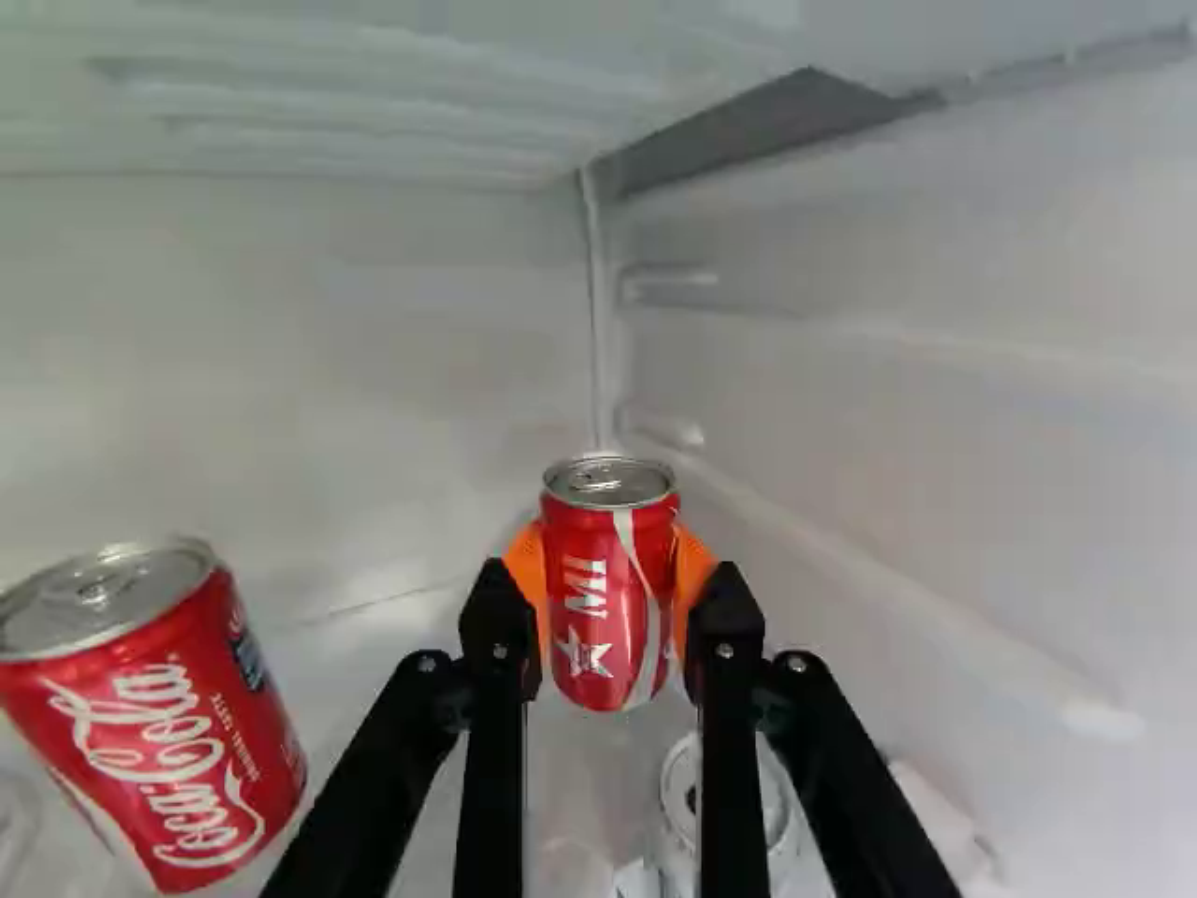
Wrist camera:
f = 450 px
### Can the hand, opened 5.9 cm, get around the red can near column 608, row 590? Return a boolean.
true

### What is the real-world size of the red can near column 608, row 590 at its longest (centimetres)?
8.3 cm

